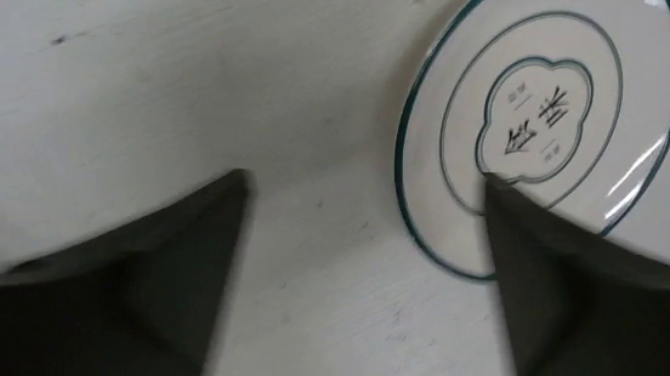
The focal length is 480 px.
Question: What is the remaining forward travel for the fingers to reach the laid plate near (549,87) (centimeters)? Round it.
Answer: 10 cm

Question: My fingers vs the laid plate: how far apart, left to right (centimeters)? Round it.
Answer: 10 cm to the right

